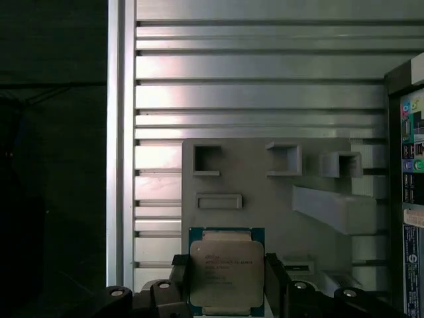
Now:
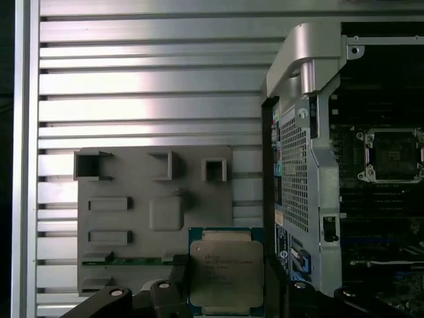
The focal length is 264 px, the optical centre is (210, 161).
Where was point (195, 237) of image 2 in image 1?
on the gripper
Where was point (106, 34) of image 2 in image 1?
[210, 13]
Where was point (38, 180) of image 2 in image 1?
[135, 174]
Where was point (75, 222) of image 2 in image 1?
[178, 221]
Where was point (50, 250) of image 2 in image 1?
[148, 251]
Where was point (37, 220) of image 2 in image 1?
[134, 218]
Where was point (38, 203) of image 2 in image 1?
[134, 200]
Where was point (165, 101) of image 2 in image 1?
[277, 88]
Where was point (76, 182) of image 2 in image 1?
[179, 177]
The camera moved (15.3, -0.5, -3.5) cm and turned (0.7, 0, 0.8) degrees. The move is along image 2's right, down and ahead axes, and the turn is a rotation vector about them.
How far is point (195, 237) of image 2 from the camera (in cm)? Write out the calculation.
Match in image 1: it moves with the camera, so can't triangulate
Depth by eye ≈ 15.4 cm
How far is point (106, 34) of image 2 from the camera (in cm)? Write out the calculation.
Match in image 1: (210, 13)
Lens distortion: small
With the camera's turn undone = (210, 13) rotated by (-0.7, 0, -0.8) degrees = (208, 17)
Disparity in x = 208 − 106 = 102 px
Pixels from centre = 208 − 210 = -2 px
Depth = (focal length × move right − pixels from centre × move ahead) ÷ disparity = (264 × 15.3 − (-2) × (-3.5)) ÷ 102 = (4039.2 − 7) ÷ 102 = 4032.2 ÷ 102 = 39.5 cm
